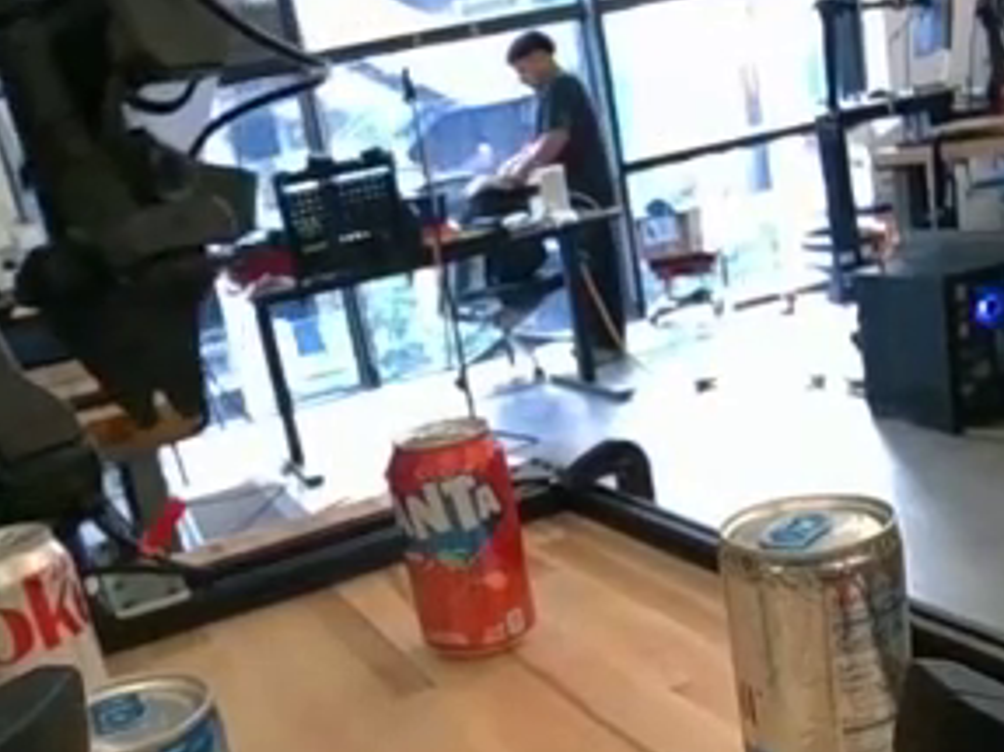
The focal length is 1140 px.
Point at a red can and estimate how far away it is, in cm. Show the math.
Pixel: (453, 491)
Opposite edges: (437, 426), (488, 651)
Span in the image = √((488 - 437)² + (651 - 426)²) = 231 px
Physical span ≈ 12.6 cm
Depth = focal length × physical span / span in the image = 1140 × 12.6 / 231 = 62.2 cm
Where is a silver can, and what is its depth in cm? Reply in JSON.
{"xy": [809, 550], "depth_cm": 32.6}
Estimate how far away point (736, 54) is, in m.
4.432
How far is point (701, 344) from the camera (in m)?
4.466
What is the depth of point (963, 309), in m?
3.197
